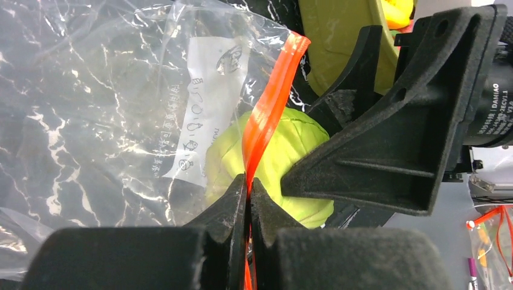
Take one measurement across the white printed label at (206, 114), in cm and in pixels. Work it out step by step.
Actual size ~ 21.5 cm
Endpoints: (193, 183), (221, 37)
Apparent size = sqrt((221 - 193)**2 + (183 - 37)**2) = 149 px
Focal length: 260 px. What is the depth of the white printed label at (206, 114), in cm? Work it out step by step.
Depth = focal length * actual size / apparent size = 260 * 21.5 / 149 = 37.5 cm
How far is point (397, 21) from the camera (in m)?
0.41
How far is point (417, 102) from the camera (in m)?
0.12
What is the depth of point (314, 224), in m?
0.17
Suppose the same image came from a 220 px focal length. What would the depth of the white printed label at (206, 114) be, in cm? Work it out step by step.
Depth = focal length * actual size / apparent size = 220 * 21.5 / 149 = 31.7 cm
